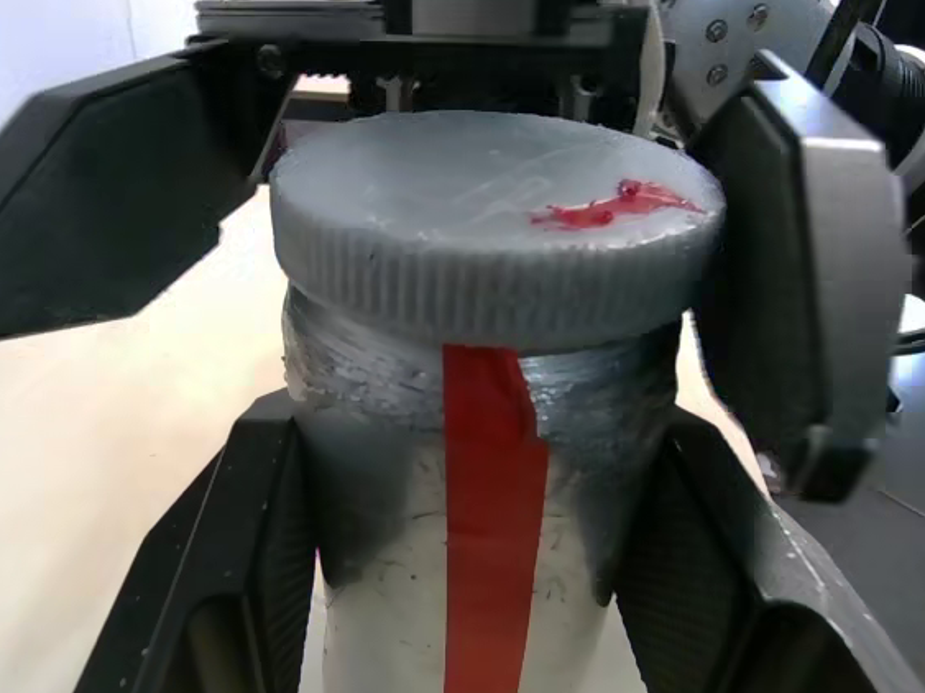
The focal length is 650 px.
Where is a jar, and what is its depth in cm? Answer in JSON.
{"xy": [452, 621], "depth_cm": 7.3}
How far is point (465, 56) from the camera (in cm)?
9.1
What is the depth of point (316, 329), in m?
0.065
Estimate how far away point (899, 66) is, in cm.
19.0
